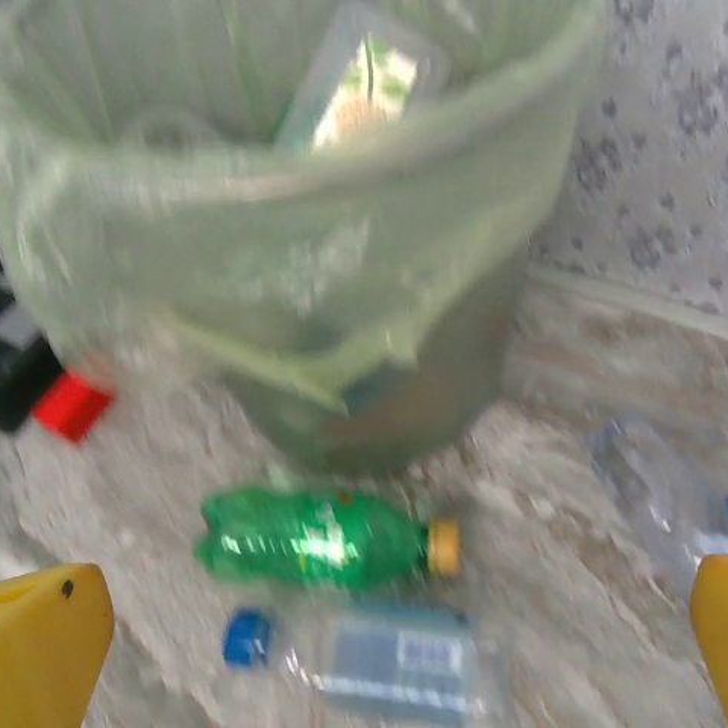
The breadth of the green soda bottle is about 5.2 cm.
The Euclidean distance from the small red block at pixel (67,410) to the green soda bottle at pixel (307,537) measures 23.0 cm.
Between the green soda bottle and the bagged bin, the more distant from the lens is the green soda bottle.
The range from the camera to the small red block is 44.5 cm.
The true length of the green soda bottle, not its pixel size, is 15.2 cm.
